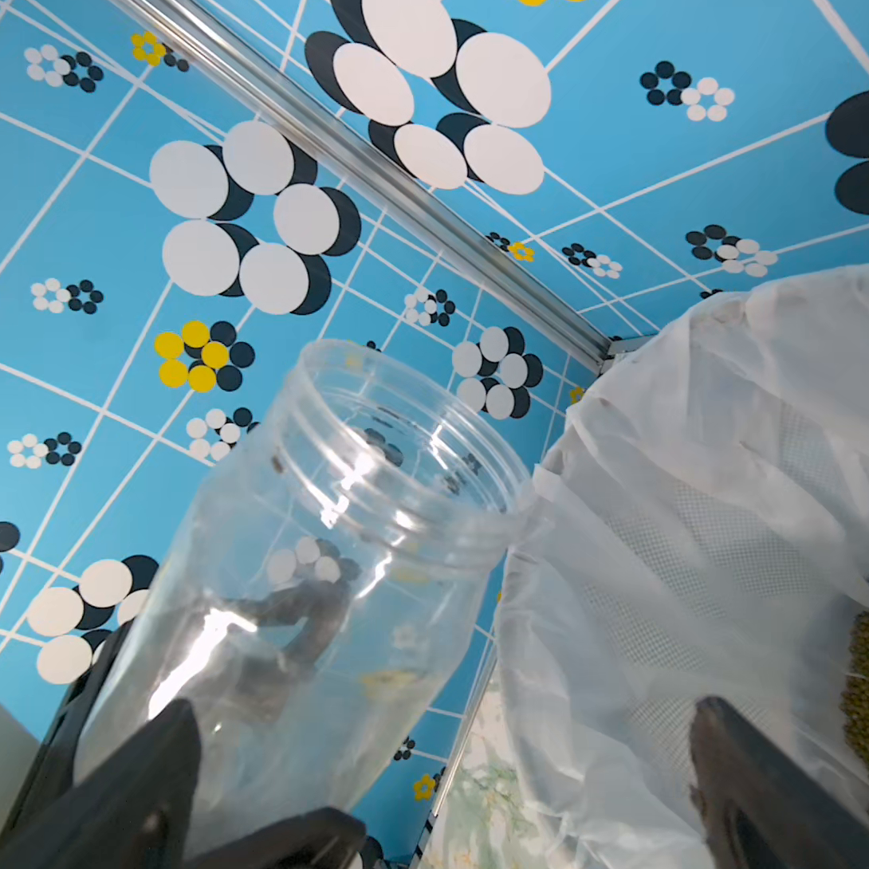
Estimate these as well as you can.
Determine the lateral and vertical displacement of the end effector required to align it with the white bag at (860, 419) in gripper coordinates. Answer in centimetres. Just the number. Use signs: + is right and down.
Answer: [19.9, 2.2]
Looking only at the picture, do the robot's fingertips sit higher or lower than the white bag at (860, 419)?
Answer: lower
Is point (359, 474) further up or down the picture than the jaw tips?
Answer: up
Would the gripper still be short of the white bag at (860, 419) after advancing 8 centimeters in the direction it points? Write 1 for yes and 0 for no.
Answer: 1
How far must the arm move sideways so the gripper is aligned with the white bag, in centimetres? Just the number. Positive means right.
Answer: 19.9
